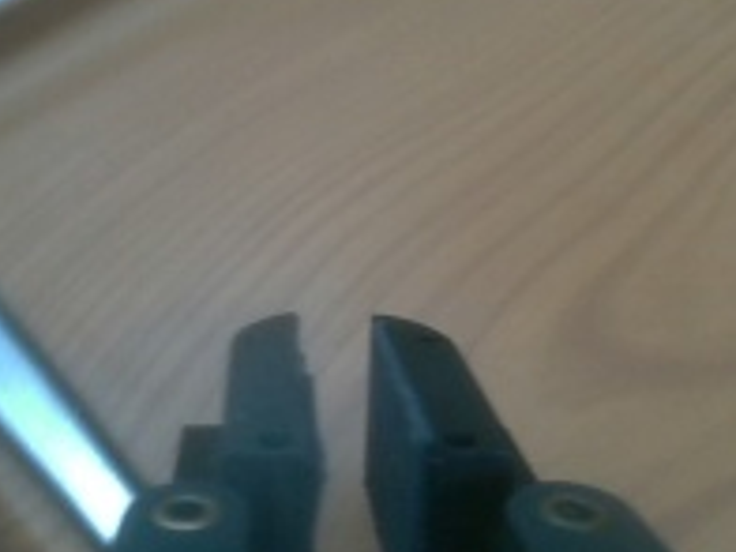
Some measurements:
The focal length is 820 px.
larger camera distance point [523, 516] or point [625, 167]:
point [625, 167]
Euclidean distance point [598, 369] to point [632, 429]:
11 millimeters
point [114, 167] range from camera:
146 millimeters
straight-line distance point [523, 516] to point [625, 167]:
111 millimeters
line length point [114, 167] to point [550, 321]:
83 millimeters
